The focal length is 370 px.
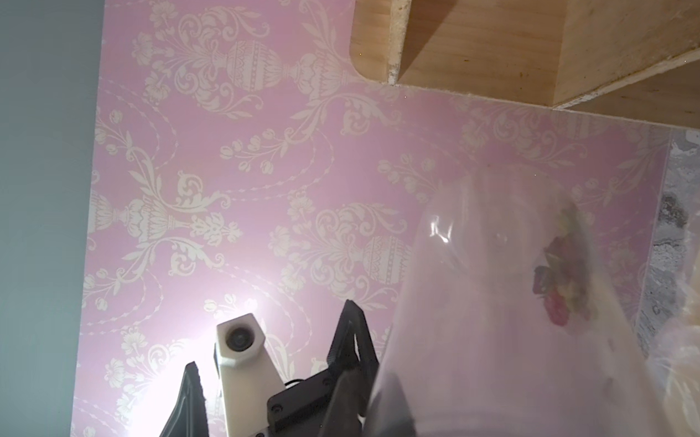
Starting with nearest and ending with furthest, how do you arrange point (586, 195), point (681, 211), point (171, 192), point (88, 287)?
1. point (681, 211)
2. point (586, 195)
3. point (171, 192)
4. point (88, 287)

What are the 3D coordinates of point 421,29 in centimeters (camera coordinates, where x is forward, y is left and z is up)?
(45.1, -9.2, 22.6)

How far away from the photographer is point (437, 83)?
0.457 meters

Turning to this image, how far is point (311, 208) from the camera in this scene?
2.163 ft

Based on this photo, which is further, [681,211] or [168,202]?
[168,202]

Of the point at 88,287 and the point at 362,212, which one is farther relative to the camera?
the point at 88,287

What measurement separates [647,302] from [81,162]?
3.165 feet

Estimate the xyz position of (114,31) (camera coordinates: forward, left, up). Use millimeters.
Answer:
(640, 411, 306)

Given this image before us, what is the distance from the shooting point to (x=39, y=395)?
76.6 centimetres

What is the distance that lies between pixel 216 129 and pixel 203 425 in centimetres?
54.5

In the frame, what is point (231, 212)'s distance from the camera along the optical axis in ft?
2.214

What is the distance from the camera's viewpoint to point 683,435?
18.0cm

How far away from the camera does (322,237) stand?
0.666 meters

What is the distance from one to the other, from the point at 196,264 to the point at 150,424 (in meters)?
0.307

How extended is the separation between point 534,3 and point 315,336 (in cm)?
59.5

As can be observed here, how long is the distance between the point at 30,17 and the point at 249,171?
1.514ft

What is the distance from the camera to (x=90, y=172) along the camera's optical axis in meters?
0.686

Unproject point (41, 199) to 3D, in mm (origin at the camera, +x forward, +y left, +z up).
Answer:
(703, 563, 36)

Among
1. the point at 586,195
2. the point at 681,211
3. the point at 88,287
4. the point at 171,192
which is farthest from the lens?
the point at 88,287

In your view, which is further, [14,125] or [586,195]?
[14,125]

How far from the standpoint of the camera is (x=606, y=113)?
44.9cm

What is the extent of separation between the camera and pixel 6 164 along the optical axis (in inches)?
27.49

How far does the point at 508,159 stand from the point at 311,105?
13.60 inches
